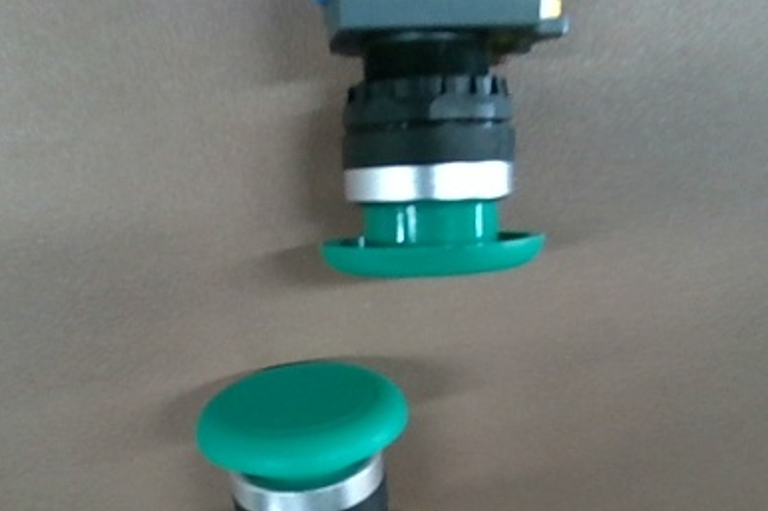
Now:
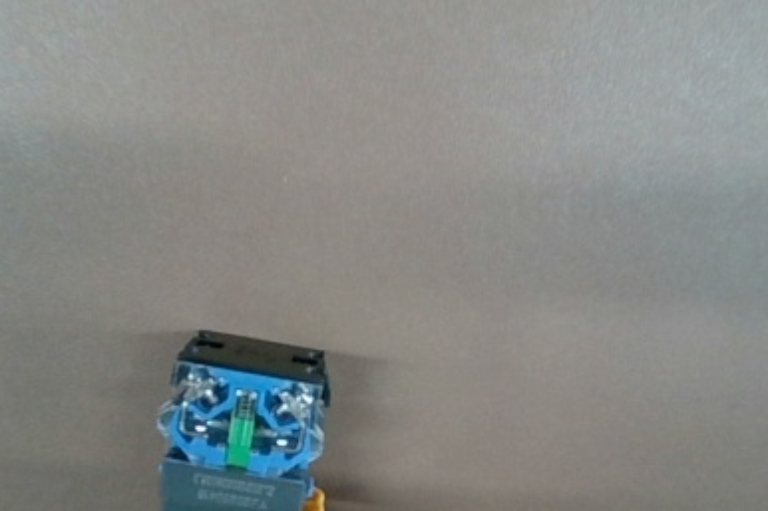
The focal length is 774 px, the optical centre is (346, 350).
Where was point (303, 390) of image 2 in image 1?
out of view
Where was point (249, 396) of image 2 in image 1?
out of view
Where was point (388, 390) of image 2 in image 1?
out of view
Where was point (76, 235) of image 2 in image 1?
out of view
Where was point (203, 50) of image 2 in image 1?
out of view
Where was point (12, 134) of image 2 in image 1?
out of view
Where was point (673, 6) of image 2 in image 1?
out of view
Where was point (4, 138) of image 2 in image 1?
out of view
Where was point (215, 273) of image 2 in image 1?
out of view
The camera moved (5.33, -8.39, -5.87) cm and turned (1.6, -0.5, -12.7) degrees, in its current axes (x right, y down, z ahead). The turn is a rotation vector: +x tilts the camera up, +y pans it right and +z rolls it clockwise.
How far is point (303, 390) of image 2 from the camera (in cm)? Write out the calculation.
In image 1: out of view, so can't triangulate
Depth by eye ≈ 17.3 cm
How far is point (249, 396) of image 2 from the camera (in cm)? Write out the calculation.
In image 1: out of view, so can't triangulate
Depth by eye ≈ 17.2 cm
